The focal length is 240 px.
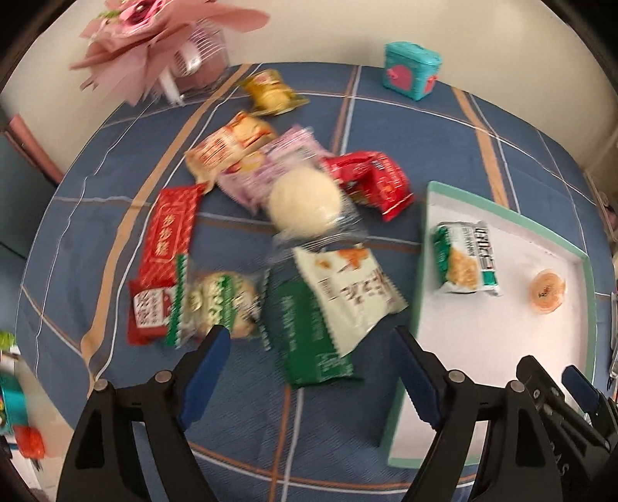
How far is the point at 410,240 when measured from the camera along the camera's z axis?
0.196 metres

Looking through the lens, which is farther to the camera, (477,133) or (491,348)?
(477,133)

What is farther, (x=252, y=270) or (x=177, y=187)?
(x=177, y=187)

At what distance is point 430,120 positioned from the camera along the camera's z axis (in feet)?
0.840

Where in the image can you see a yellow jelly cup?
[547, 291]

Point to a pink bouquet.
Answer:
(162, 42)

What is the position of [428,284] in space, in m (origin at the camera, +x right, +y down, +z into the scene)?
(0.100, 0.016, 0.179)

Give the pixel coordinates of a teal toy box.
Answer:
[411,70]

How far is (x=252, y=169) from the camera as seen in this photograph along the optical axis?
19.0 centimetres

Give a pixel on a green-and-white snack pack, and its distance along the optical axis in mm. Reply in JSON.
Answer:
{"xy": [466, 258], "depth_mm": 156}

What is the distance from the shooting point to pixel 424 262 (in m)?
0.157

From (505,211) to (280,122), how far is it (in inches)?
11.02

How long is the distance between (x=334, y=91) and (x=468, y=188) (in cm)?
23.4

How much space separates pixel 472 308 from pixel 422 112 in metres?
0.276

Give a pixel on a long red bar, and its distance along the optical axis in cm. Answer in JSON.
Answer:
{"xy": [166, 239], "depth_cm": 19.9}

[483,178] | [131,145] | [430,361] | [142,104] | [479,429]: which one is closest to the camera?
[430,361]

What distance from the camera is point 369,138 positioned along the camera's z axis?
0.242 meters

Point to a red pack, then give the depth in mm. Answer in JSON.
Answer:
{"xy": [366, 182], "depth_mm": 179}

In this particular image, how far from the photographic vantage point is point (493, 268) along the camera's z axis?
0.491 ft

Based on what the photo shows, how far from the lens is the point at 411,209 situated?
0.207 meters

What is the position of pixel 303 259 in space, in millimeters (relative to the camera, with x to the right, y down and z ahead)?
(-3, -3, 142)

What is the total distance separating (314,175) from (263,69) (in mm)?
374

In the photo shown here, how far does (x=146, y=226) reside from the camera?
219 mm
